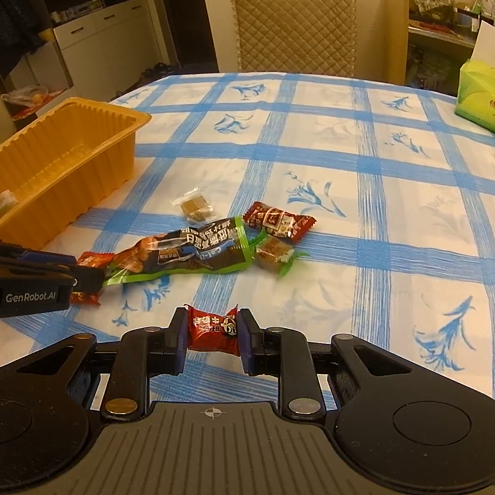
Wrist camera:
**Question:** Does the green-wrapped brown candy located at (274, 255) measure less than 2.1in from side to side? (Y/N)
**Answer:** Y.

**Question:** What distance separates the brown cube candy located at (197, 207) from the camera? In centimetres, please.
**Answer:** 25.9cm.

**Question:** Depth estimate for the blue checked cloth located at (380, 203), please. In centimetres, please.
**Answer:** 24.0cm.

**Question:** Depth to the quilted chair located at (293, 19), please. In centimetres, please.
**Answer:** 81.9cm.

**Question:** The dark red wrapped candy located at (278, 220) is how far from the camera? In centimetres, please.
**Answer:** 22.8cm.

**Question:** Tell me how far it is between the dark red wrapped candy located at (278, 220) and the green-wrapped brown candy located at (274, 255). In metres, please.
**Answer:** 0.033m.

